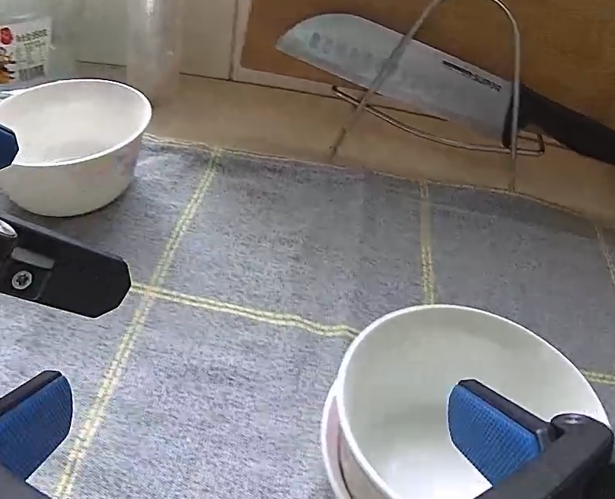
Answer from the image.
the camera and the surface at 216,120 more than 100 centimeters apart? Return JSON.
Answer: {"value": false}
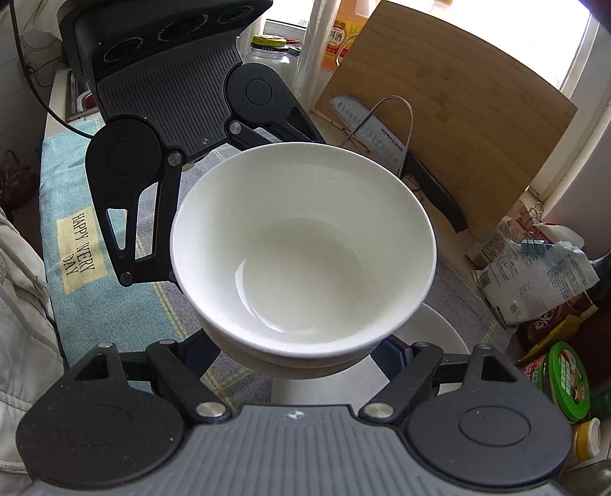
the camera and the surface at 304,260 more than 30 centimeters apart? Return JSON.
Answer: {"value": false}
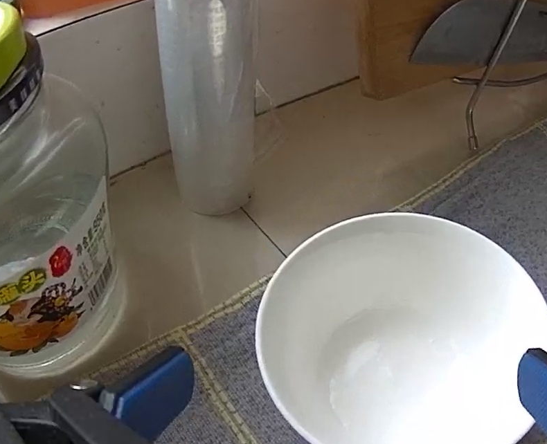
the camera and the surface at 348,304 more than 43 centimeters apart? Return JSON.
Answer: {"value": false}
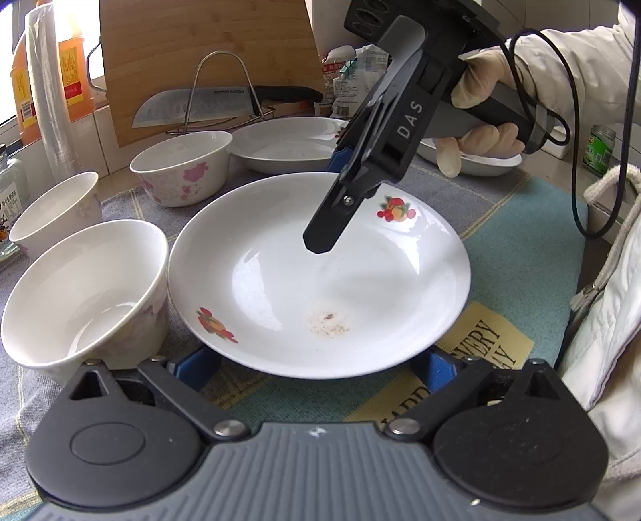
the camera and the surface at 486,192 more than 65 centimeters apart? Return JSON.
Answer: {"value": false}
